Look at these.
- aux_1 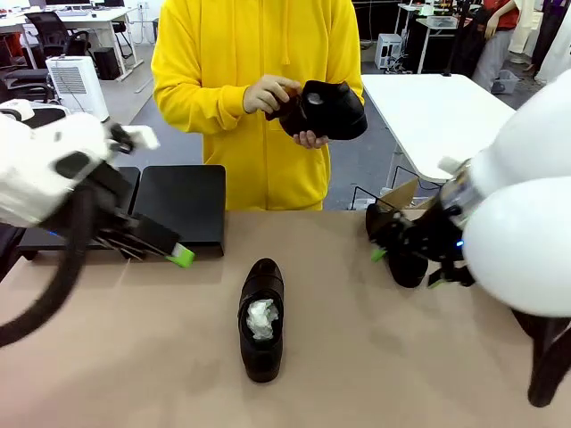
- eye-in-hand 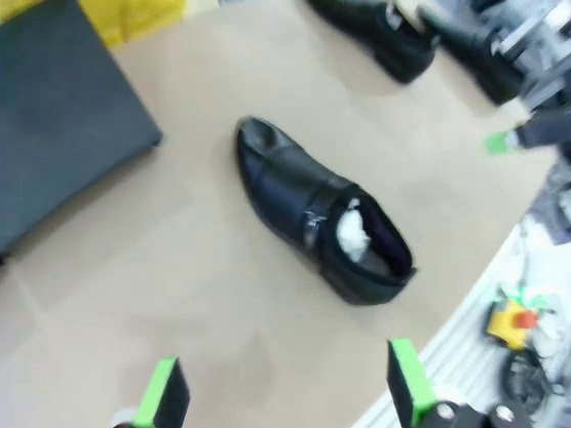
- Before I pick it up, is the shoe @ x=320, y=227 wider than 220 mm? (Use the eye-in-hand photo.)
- No.
